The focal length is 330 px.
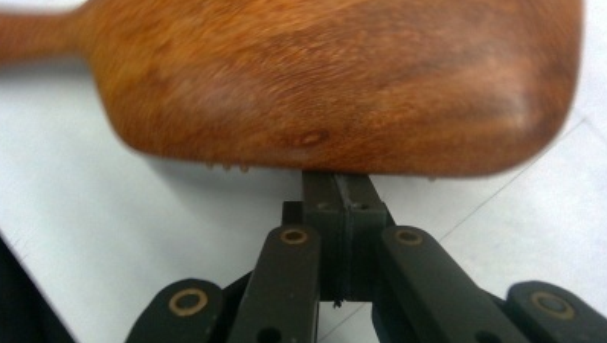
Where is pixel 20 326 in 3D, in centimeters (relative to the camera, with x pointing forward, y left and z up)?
(13.8, 11.9, -6.5)

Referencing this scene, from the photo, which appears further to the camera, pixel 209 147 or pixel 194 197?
pixel 194 197

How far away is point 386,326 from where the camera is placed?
0.071 metres

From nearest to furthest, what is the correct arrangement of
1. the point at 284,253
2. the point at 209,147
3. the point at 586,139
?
the point at 284,253 < the point at 209,147 < the point at 586,139

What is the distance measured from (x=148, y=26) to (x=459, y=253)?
122mm

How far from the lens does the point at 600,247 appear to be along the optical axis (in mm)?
118

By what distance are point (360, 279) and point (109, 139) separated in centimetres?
11.5

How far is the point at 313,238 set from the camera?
71mm

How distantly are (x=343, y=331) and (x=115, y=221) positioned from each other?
0.099 meters

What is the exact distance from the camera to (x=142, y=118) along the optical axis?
8.1cm

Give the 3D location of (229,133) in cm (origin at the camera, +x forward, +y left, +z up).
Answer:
(9.5, 2.1, 1.1)

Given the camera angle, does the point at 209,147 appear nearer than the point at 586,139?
Yes

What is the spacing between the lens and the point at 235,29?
73 millimetres

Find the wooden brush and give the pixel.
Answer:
[334,76]

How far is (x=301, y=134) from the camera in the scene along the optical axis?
77 millimetres

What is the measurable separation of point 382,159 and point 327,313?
72 mm

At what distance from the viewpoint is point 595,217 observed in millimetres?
118

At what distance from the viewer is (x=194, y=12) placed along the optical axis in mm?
74
